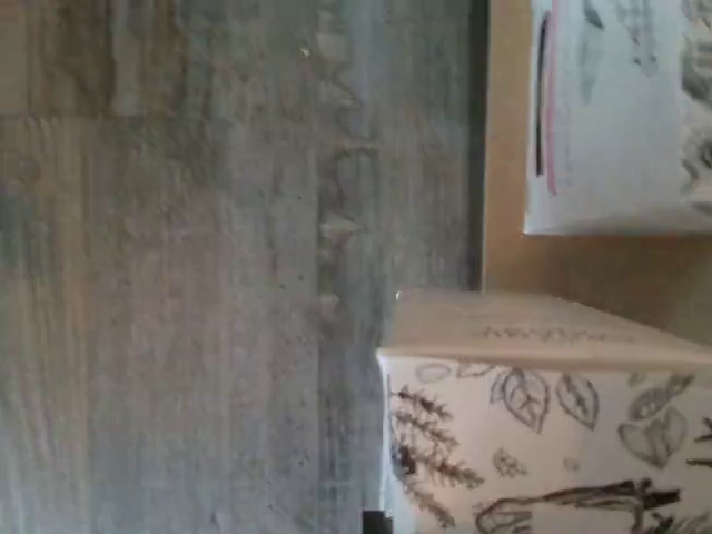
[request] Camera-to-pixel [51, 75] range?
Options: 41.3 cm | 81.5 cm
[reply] 41.3 cm
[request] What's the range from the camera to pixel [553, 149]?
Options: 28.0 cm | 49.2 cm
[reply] 28.0 cm
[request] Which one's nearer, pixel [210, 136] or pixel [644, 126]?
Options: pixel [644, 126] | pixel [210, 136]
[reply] pixel [644, 126]
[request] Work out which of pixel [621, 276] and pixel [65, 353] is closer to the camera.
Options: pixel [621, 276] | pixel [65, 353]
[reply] pixel [621, 276]
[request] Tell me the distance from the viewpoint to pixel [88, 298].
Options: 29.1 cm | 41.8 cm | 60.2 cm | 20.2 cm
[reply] 41.8 cm
